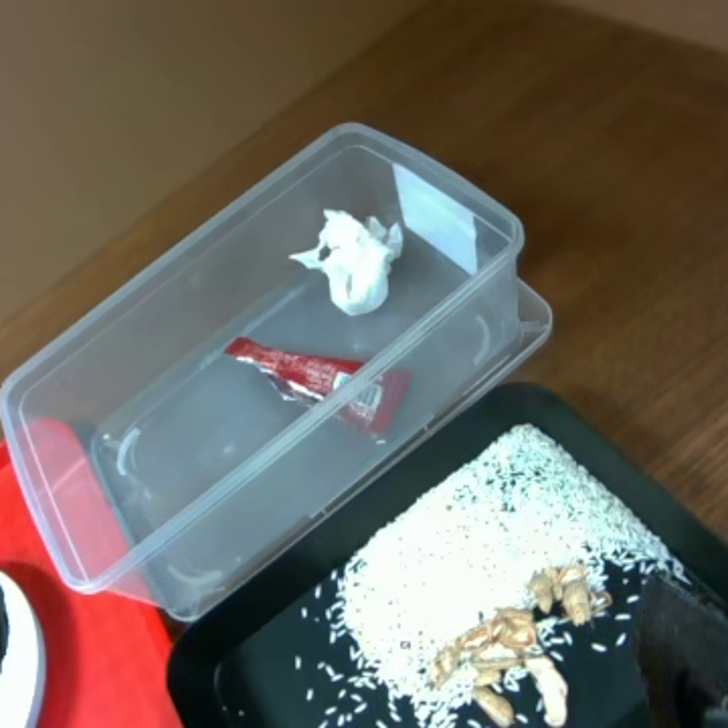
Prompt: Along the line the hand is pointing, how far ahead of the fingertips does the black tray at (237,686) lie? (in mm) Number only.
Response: 194

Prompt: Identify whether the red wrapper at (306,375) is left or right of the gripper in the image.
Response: left

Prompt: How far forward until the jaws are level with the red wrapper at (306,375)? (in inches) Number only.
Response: 13.4

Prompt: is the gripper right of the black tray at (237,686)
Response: Yes.

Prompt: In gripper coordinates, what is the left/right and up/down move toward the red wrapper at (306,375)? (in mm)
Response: left 11, down 126

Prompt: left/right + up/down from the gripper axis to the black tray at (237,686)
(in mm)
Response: left 48, down 256

